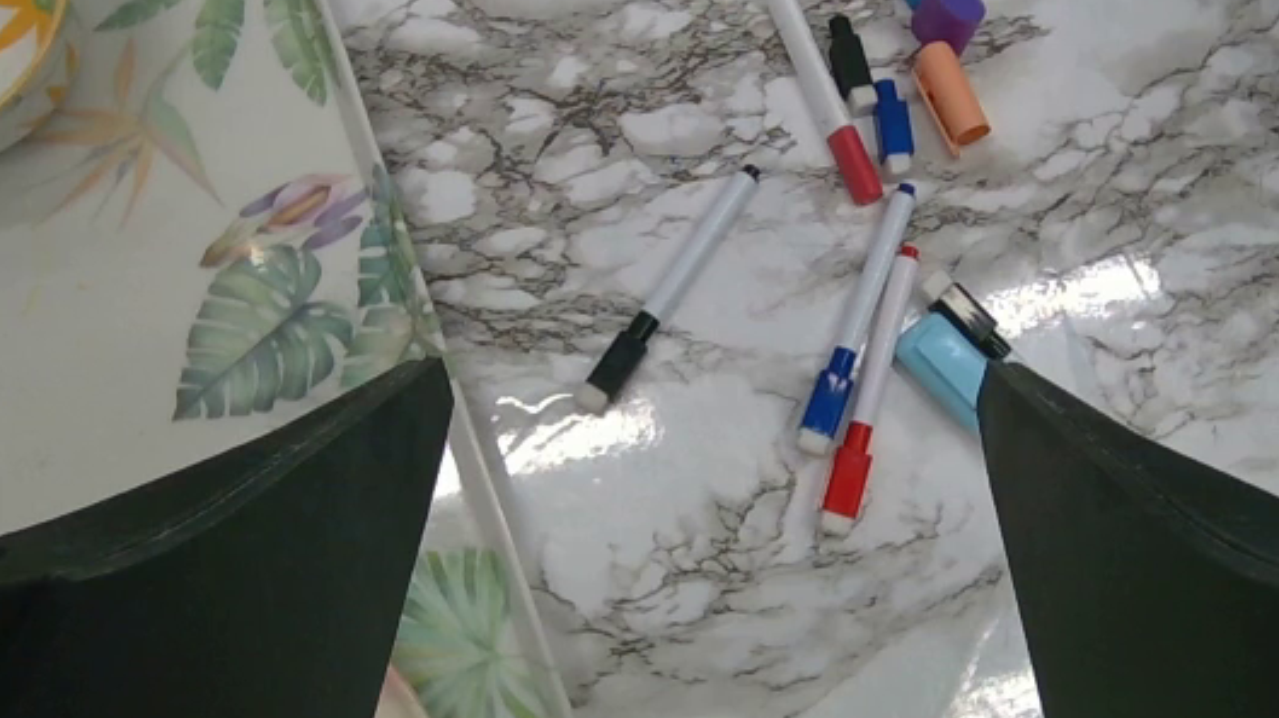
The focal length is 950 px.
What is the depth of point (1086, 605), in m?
0.10
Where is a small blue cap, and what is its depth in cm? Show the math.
Location: (830, 395)
Opposite edges: (817, 431), (849, 348)
Size in pixels = √((849 − 817)² + (431 − 348)²) = 89 px
Real size ≈ 3.3 cm
Distance = focal length × real size ÷ size in pixels = 950 × 3.3 ÷ 89 = 35.2 cm
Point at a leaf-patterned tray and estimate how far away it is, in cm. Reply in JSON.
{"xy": [197, 269], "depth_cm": 34.1}
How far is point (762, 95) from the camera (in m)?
0.38
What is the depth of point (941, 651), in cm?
33.6
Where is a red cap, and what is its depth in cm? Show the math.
Location: (852, 155)
Opposite edges: (837, 130), (873, 201)
Size in pixels = √((873 − 837)² + (201 − 130)²) = 80 px
Real size ≈ 3.1 cm
Distance = focal length × real size ÷ size in pixels = 950 × 3.1 ÷ 80 = 36.8 cm
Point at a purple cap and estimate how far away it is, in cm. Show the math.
Location: (948, 10)
Opposite edges: (920, 0), (976, 28)
Size in pixels = √((976 − 920)² + (28 − 0)²) = 63 px
Real size ≈ 2.5 cm
Distance = focal length × real size ÷ size in pixels = 950 × 2.5 ÷ 63 = 37.7 cm
